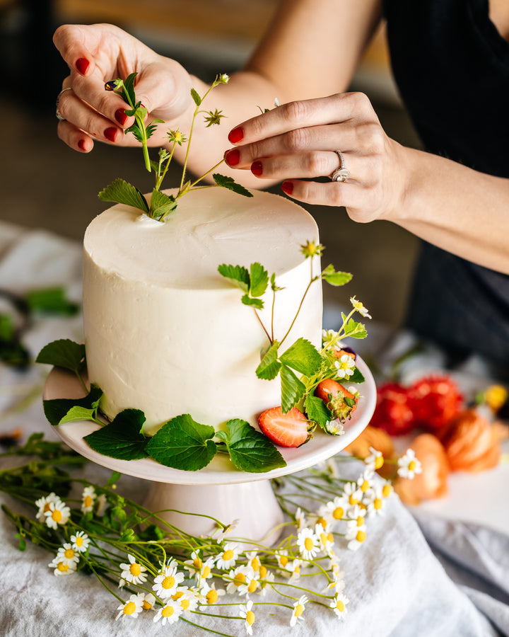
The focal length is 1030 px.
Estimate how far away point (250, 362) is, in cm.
66.0
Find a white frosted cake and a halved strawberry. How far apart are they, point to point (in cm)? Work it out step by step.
White frosted cake: at (191, 304), depth ≈ 64.0 cm
Halved strawberry: at (285, 427), depth ≈ 66.6 cm
Gap across the image ≈ 9.8 cm
Depth gap = 66.6 - 64.0 = 2.6 cm
Distance = √(gap across the image² + depth gap²) = √(9.8² + 2.6²) = 10.1 cm
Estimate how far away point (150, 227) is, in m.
0.694
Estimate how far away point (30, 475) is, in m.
0.781
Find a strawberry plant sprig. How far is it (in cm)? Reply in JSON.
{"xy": [165, 155], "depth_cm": 68.6}
